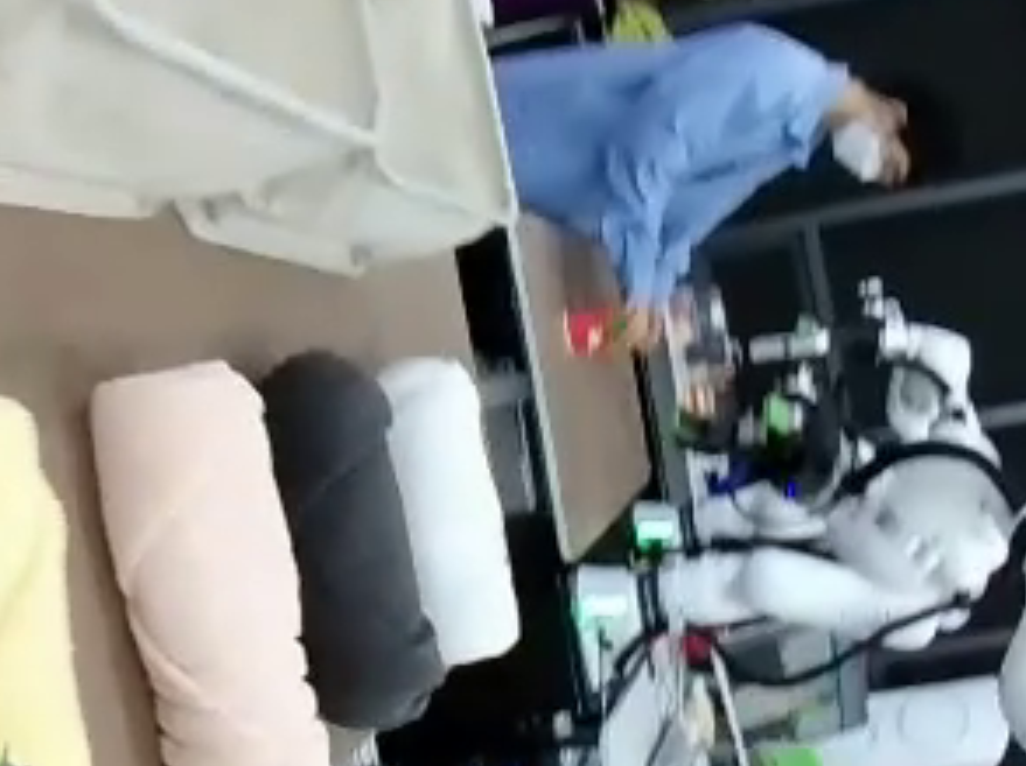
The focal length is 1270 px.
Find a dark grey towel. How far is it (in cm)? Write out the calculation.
Location: (369, 641)
Edges: (309, 355), (388, 728)
Apparent size = sqrt((388 - 309)**2 + (728 - 355)**2) = 381 px
Actual size ~ 21.1 cm
Depth = focal length * actual size / apparent size = 1270 * 21.1 / 381 = 70.3 cm
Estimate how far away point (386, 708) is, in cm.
68.8
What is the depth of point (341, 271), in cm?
89.0
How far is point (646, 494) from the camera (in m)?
2.996
